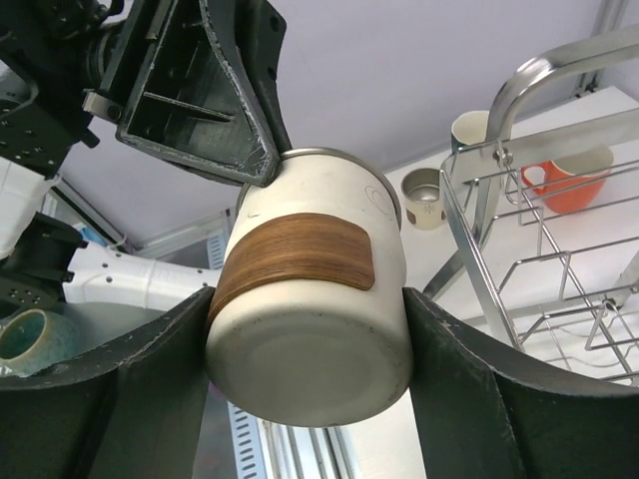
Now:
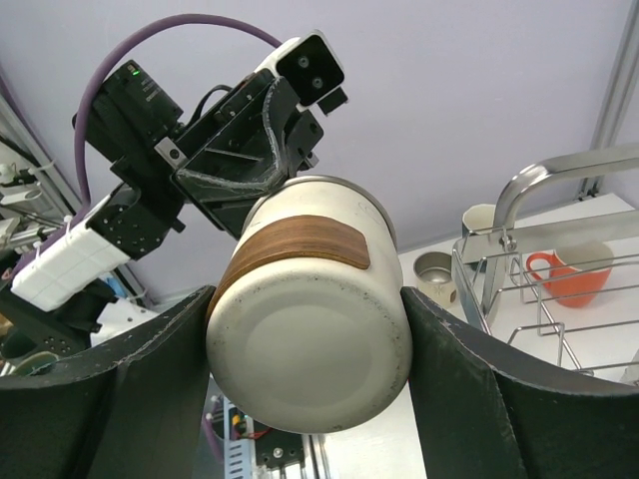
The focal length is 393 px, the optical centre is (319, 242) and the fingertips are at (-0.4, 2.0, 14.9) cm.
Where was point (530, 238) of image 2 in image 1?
[528, 148]
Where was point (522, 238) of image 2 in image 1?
[519, 149]
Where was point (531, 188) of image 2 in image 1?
[531, 88]
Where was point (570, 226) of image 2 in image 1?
[574, 130]
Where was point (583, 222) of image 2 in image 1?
[588, 124]
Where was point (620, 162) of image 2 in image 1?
[626, 49]
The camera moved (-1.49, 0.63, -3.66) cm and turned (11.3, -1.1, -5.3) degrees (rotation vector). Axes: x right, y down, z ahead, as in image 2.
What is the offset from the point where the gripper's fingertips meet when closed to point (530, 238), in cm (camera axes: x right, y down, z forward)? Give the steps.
Same point in image 1: (528, 148)
Lens distortion: small
Corrected for the turn = (528, 148) rotated by (-11.3, 1.1, 5.3) degrees = (537, 246)
Parallax in y = 246 - 238 = 8 px, too small to triangulate
Depth by eye ~ 30.9 cm
Right of the camera ~ 16.8 cm
Down from the camera ~ -0.4 cm
Offset = (right, down, depth) - fingertips = (16.8, -0.4, 30.9) - (-0.4, 2.0, 14.9) = (17.2, -2.4, 16.0) cm
Between the fingers? no
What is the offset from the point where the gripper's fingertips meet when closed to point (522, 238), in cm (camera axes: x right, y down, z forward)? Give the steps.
Same point in image 1: (519, 149)
Lens distortion: small
Corrected for the turn = (519, 149) rotated by (-11.3, 1.1, 5.3) degrees = (528, 246)
Parallax in y = 246 - 238 = 8 px, too small to triangulate
Depth by eye ~ 31.0 cm
Right of the camera ~ 16.2 cm
Down from the camera ~ -0.4 cm
Offset = (right, down, depth) - fingertips = (16.2, -0.4, 31.0) - (-0.4, 2.0, 14.9) = (16.6, -2.4, 16.1) cm
Between the fingers? no
